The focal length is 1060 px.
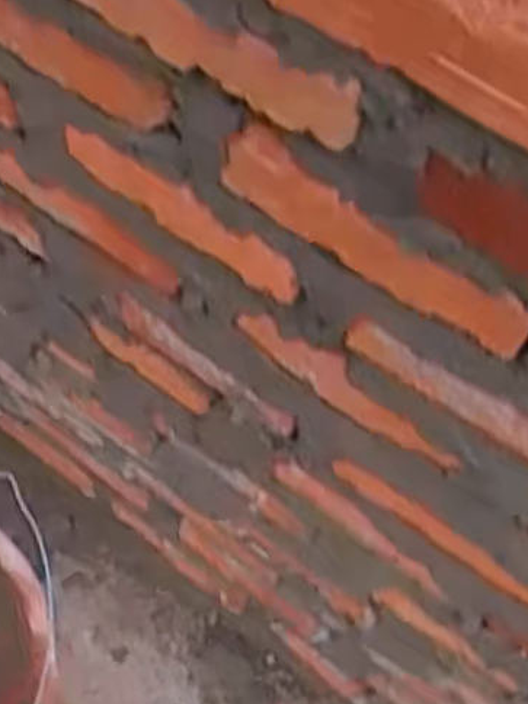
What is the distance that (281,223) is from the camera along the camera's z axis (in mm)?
616

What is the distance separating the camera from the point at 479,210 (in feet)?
1.680

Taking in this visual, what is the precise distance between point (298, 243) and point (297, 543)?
1.223ft

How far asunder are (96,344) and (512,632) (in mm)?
412

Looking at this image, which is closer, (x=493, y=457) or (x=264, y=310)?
(x=493, y=457)

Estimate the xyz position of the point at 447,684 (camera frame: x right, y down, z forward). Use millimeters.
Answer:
(161, 292, 917)

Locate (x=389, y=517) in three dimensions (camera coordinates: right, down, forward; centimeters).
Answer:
(9.0, 12.0, 76.4)

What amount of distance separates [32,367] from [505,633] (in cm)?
52.3

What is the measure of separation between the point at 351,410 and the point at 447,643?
0.875 feet

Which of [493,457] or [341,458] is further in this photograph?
[341,458]

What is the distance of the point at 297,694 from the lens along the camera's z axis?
1.186 metres

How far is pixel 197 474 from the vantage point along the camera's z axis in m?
0.966

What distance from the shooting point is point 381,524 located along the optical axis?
0.778 m

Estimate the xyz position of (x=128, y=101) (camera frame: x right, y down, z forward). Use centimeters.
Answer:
(-8.0, -14.7, 63.4)

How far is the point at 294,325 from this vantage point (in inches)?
26.86

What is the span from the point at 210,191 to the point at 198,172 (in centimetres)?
1.3

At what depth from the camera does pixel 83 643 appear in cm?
118.8

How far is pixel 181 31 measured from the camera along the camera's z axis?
563 millimetres

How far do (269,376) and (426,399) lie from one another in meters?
0.141

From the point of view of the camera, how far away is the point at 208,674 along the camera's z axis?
119.1 cm
